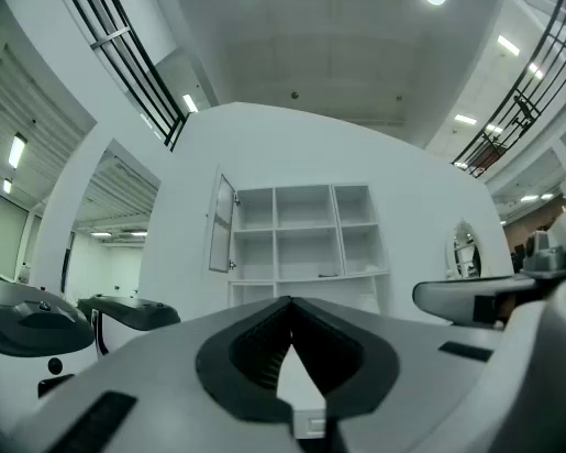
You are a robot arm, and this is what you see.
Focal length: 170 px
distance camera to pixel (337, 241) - 39 inches
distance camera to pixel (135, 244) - 155 inches
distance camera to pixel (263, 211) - 55 inches
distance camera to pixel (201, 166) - 67 inches
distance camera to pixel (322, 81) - 142 inches
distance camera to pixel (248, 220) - 54 inches
